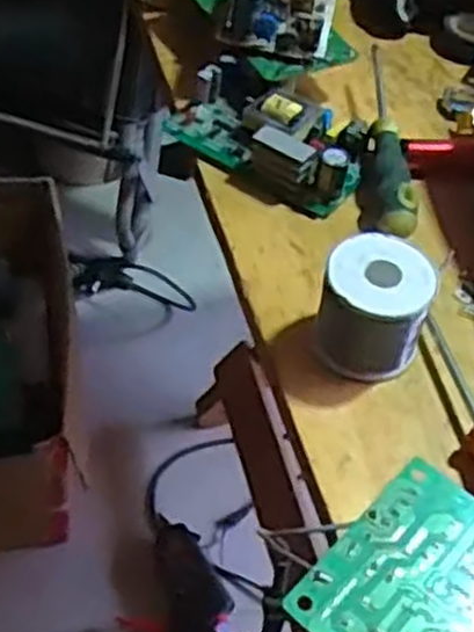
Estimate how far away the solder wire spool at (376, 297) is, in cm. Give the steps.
Opposite edges: (374, 231), (374, 382)
True span across the line of sight ≈ 7.5 cm
Apparent span = 382 - 231 = 151 px
Focal length ≈ 890 px
Depth = focal length · true span / apparent span = 890 · 7.5 / 151 = 44.2 cm
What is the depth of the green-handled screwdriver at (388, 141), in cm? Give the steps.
Opposite edges: (378, 46), (388, 233)
True span across the line of sight ≈ 11.5 cm
Apparent span = √((388 - 378)² + (233 - 46)²) = 187 px
Depth = focal length · true span / apparent span = 890 · 11.5 / 187 = 54.7 cm
